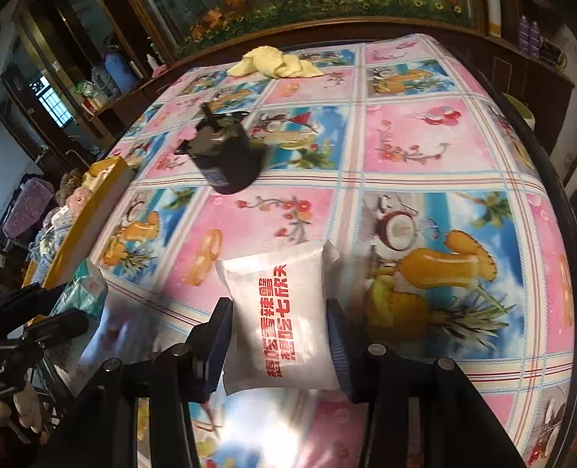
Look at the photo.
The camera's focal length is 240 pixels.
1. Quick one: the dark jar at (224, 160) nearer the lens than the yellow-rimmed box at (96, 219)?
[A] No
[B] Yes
[B] Yes
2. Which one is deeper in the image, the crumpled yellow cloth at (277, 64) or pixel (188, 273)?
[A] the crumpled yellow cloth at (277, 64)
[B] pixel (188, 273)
[A] the crumpled yellow cloth at (277, 64)
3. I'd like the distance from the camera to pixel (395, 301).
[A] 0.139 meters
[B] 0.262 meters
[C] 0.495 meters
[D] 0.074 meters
[A] 0.139 meters
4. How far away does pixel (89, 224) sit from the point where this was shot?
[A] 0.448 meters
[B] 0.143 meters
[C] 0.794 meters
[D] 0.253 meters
[D] 0.253 meters
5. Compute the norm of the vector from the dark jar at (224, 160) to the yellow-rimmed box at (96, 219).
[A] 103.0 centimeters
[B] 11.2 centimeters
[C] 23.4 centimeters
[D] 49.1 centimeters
[C] 23.4 centimeters
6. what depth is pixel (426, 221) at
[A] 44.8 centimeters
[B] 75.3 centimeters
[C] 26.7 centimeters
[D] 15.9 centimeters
[D] 15.9 centimeters
